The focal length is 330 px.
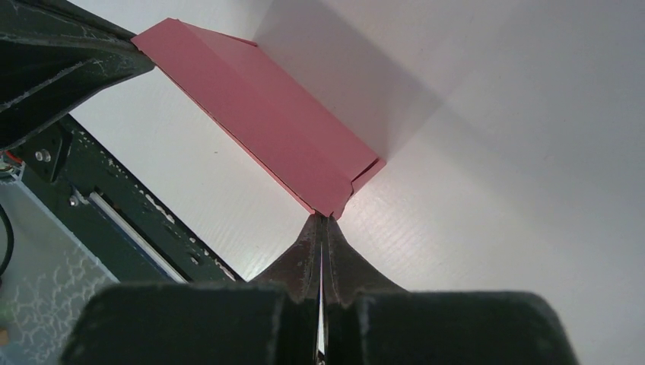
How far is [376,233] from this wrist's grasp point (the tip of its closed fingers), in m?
0.10

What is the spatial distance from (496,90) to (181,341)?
0.20 m

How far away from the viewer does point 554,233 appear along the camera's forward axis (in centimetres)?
19.7

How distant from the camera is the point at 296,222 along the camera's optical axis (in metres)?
0.26

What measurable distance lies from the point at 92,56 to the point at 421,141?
178 mm

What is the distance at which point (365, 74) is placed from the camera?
21.1 cm

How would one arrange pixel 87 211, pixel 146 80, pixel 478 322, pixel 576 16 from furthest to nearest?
pixel 87 211
pixel 146 80
pixel 576 16
pixel 478 322

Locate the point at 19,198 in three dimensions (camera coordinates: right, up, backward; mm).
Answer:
(-364, -18, -386)

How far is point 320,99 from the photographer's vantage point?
227 mm

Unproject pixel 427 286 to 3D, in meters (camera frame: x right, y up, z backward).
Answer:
(0.073, -0.074, -0.235)

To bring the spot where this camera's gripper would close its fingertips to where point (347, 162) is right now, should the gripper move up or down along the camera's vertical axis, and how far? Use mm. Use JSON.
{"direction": "up", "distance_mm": 27}

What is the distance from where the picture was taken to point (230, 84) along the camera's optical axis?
158mm

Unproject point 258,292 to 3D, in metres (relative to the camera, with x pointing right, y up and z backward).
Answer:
(-0.007, -0.011, -0.033)

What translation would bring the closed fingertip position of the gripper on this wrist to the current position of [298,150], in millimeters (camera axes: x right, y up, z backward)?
(-11, 31, -1)

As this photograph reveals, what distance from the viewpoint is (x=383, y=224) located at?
235 millimetres

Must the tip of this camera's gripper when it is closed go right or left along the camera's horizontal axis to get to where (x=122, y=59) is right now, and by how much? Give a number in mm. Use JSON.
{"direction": "left", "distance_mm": 91}

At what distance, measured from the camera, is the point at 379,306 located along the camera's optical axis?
32 mm

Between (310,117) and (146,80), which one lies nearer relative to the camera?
(310,117)

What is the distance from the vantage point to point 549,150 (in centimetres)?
18.6

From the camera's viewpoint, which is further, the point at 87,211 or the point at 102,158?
the point at 87,211

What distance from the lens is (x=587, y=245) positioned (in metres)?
0.19

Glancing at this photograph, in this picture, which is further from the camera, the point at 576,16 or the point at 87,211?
the point at 87,211

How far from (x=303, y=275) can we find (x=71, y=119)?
13.98 inches

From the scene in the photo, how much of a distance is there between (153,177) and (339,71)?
203mm

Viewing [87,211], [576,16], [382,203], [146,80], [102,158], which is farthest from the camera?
[87,211]

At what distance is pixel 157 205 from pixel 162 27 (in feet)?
0.65

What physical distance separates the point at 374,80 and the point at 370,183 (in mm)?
69
